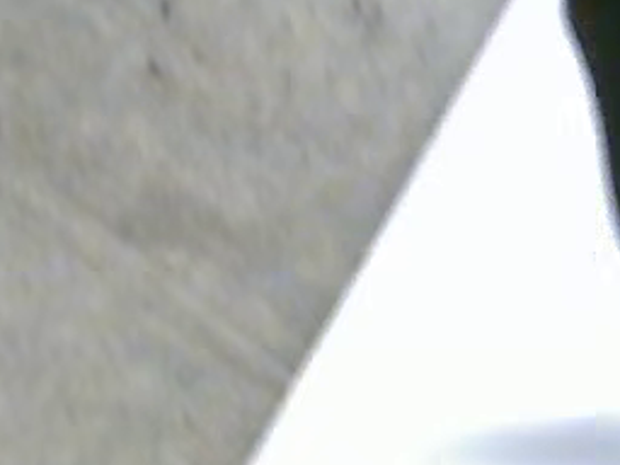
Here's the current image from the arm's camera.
closer to viewer the spot at (417, 316) vs the spot at (381, 226) = spot at (417, 316)
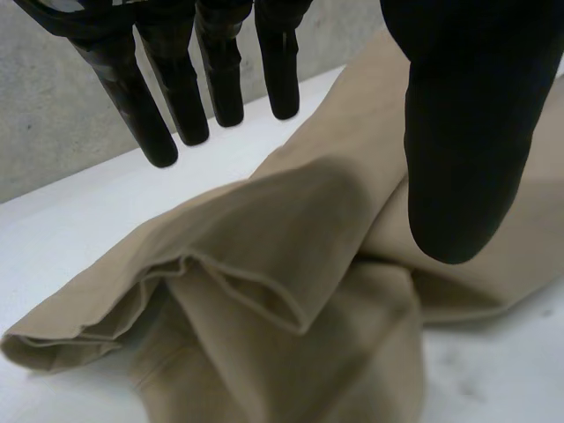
closer to viewer the spot at (18, 46) vs the spot at (4, 263) = spot at (4, 263)
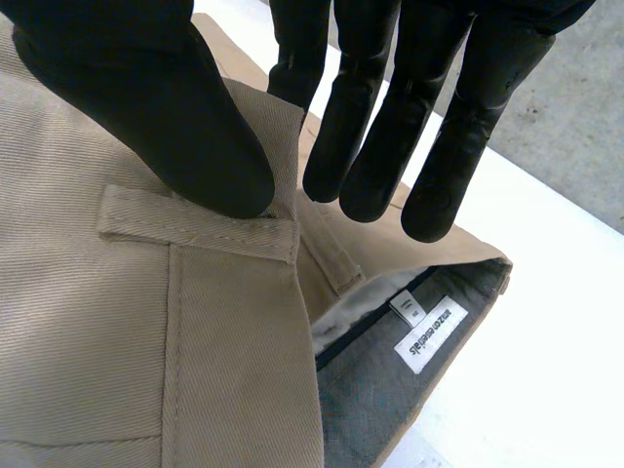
closer to viewer the white label located at (428, 335) vs the spot at (500, 152) = white label located at (428, 335)
